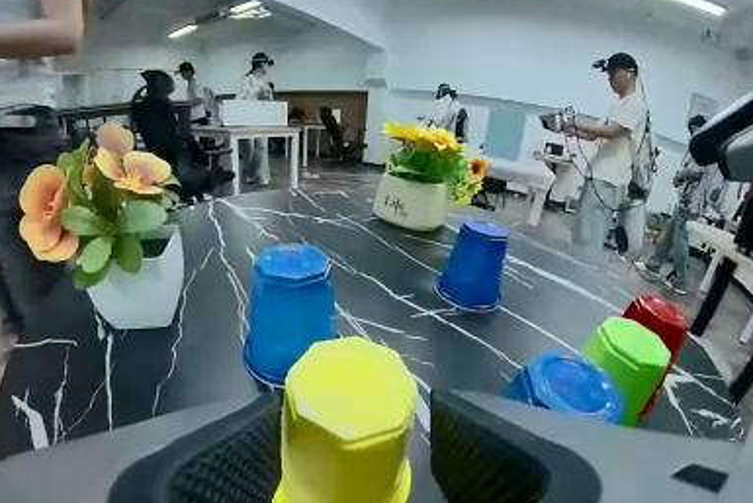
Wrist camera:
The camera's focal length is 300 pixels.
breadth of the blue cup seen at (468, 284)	2.2 inches
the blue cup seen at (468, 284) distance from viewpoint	11.1 inches
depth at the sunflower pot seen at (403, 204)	18.6 inches
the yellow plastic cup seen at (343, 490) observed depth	3.5 inches
